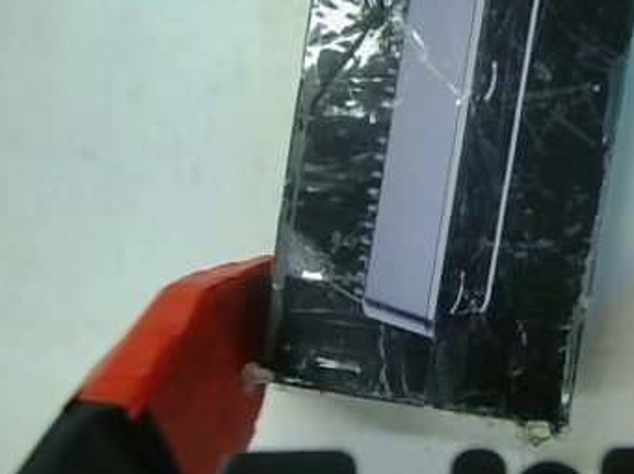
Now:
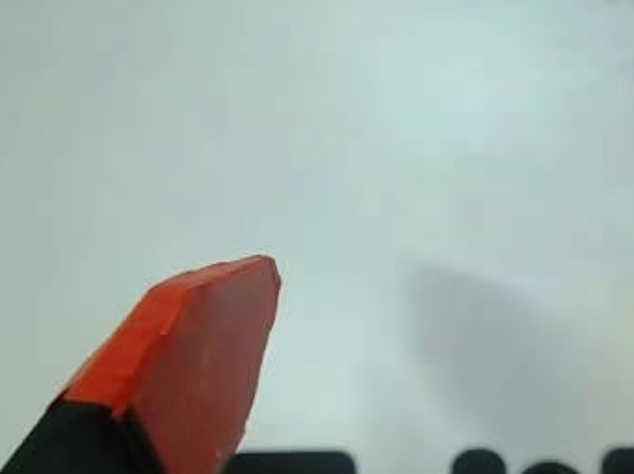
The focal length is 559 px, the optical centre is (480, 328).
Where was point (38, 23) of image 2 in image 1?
out of view
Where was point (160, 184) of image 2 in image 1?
[9, 88]
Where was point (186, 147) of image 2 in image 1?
[35, 28]
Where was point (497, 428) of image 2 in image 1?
hidden
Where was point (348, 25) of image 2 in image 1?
out of view
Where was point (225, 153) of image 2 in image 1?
[99, 26]
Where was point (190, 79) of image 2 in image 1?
out of view
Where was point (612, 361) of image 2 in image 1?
out of view
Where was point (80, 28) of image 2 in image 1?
out of view
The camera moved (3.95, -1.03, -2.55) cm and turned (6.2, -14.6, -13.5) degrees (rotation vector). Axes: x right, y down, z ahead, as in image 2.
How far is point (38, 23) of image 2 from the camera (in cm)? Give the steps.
Same point in image 1: out of view, so can't triangulate
Depth by eye ≈ 16.5 cm
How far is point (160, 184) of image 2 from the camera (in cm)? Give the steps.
Same point in image 1: (9, 88)
Lens distortion: too large to triangulate
Depth by eye ≈ 15.5 cm
